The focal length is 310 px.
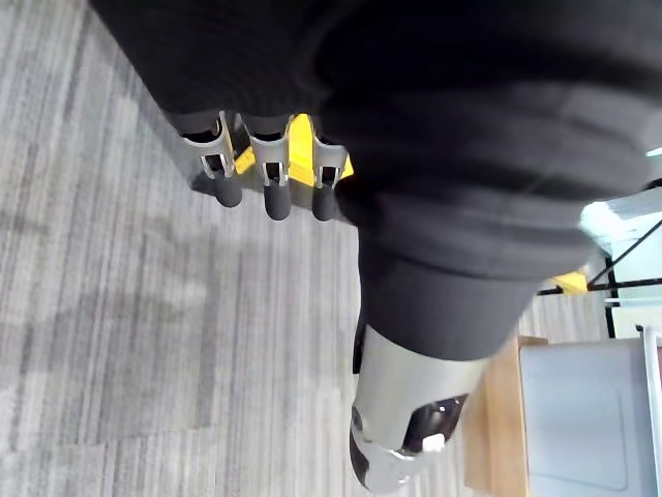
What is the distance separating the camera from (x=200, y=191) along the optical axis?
24.67 inches

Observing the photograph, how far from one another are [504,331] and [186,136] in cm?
13.6

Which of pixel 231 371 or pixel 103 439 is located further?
pixel 231 371

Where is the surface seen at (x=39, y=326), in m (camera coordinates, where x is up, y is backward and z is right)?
(-0.099, -0.452, -0.432)

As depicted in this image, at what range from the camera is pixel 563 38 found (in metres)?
0.04

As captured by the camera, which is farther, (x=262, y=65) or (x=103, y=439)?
(x=103, y=439)

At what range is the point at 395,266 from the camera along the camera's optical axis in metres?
0.06

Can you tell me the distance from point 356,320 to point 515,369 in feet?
2.08

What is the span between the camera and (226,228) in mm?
650

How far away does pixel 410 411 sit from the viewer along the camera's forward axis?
3.65 inches

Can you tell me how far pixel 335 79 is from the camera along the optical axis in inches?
2.26

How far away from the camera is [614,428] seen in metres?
0.85

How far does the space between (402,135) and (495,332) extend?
0.05 metres

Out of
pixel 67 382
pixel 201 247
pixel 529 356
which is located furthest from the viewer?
pixel 529 356

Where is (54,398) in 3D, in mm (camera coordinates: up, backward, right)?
(-201, -450, -409)

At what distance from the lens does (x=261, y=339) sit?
2.183 feet

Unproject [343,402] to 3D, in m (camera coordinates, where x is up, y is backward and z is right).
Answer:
(-0.358, -0.780, 0.013)

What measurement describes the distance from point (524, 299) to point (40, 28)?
782 millimetres

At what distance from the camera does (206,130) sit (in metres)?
0.13

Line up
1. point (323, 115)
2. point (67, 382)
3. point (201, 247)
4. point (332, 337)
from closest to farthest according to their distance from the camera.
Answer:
1. point (323, 115)
2. point (67, 382)
3. point (201, 247)
4. point (332, 337)

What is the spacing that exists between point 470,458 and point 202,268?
1.13 meters

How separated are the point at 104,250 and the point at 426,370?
0.60 m

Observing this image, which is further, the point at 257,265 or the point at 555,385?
the point at 555,385
